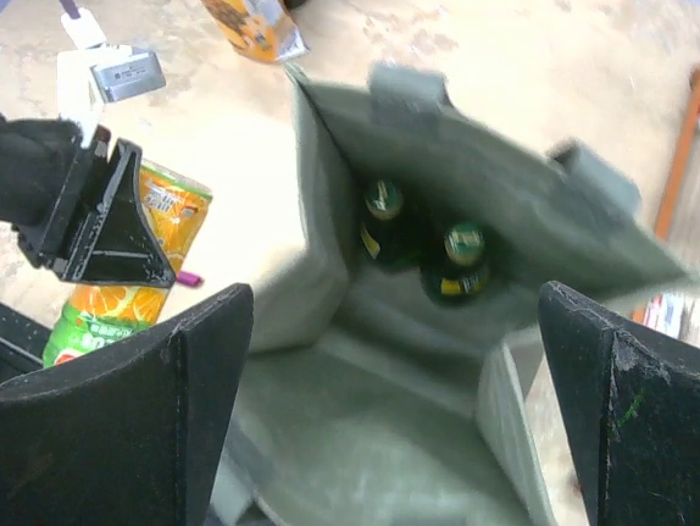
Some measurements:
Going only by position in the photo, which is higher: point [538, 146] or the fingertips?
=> point [538, 146]
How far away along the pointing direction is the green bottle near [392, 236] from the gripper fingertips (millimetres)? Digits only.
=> 180
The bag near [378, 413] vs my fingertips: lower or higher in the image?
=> lower
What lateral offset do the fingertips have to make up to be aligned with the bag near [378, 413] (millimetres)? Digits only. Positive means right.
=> -14
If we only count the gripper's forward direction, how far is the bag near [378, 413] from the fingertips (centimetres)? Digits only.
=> 4.7
